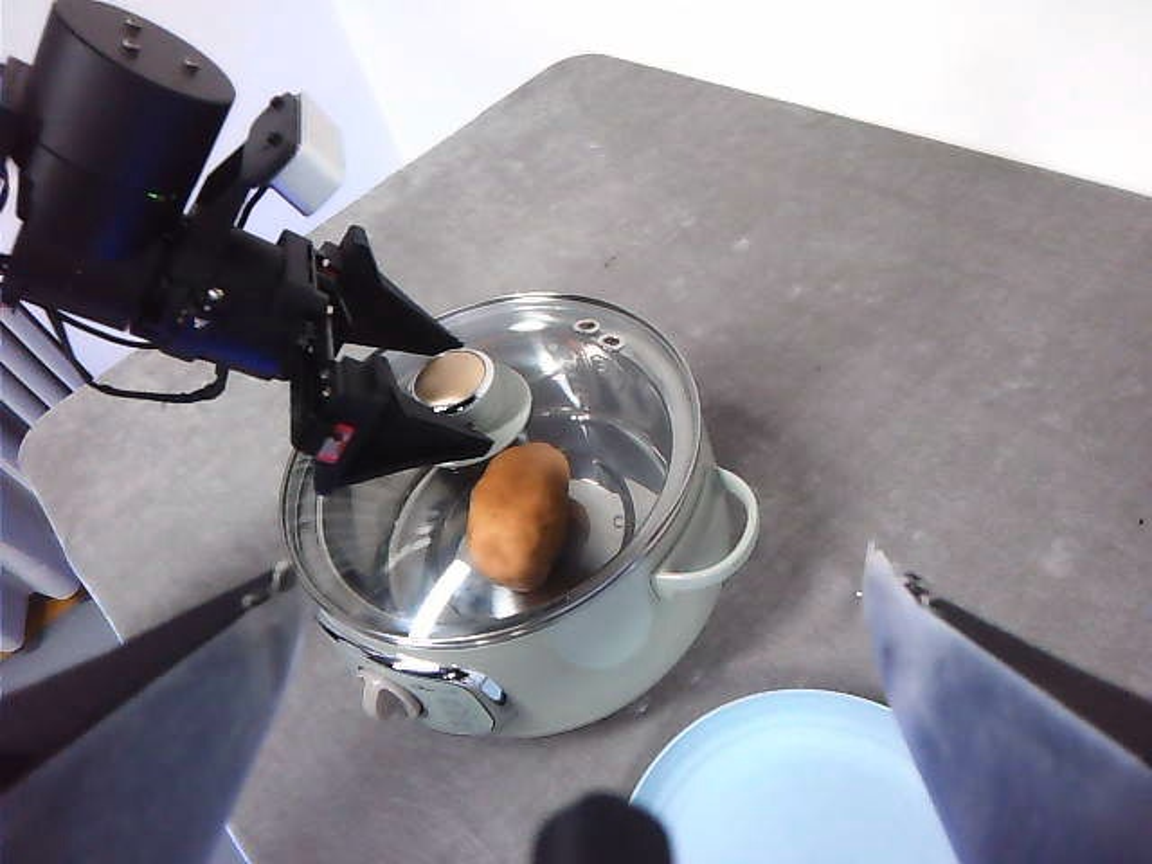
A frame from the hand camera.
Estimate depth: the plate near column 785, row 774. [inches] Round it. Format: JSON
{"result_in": 17}
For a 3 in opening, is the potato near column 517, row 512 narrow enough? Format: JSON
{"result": true}
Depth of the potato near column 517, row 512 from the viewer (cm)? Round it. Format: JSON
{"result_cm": 46}
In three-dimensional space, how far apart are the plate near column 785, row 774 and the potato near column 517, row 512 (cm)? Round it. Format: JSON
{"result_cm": 20}
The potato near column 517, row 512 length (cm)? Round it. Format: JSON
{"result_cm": 8}
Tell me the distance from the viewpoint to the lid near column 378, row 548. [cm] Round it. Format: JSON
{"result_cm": 51}
